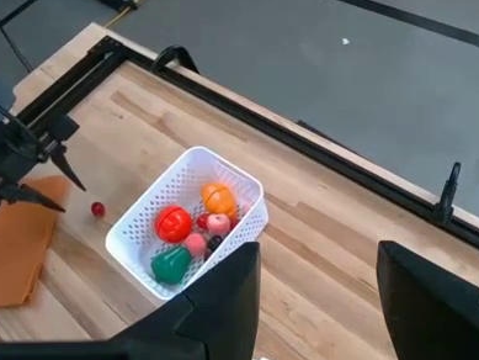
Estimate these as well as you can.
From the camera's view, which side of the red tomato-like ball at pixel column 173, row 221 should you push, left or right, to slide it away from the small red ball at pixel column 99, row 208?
left
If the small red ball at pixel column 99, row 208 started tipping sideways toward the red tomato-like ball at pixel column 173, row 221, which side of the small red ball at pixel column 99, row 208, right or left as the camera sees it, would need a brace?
right
